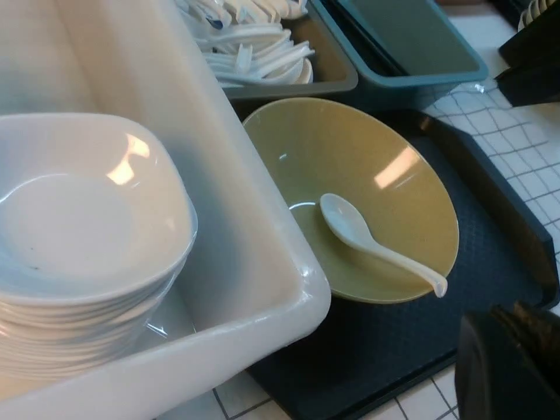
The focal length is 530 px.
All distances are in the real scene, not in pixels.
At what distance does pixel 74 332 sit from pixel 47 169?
0.098 metres

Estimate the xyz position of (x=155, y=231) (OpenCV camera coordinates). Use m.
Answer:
(-0.071, 0.012, 0.305)

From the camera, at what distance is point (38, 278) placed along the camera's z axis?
0.270 m

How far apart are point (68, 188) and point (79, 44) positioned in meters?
0.269

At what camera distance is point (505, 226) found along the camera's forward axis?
2.049 ft

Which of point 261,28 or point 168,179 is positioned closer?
point 168,179

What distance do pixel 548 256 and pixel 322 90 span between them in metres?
0.324

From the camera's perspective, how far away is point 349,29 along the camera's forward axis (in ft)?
2.508

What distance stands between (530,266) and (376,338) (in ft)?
0.815

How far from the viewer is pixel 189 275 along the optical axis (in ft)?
1.321

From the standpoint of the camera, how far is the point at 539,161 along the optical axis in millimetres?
762

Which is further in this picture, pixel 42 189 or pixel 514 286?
pixel 514 286

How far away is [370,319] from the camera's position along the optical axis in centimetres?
48.0

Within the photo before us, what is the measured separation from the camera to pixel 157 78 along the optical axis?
404mm

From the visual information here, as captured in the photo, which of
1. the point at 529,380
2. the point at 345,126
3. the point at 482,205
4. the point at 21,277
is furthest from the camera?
the point at 482,205

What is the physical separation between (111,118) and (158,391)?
17.1 centimetres

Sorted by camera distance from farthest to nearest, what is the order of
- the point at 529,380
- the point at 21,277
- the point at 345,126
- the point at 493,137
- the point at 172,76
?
1. the point at 493,137
2. the point at 345,126
3. the point at 172,76
4. the point at 21,277
5. the point at 529,380

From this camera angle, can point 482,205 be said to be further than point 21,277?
Yes

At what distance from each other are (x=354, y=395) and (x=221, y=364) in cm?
20.2

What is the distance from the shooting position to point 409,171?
526 millimetres

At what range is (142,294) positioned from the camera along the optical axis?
0.286 m

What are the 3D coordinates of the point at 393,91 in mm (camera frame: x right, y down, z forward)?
(131, -137, 604)

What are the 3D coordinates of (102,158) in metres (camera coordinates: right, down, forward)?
(-0.106, -0.031, 0.326)
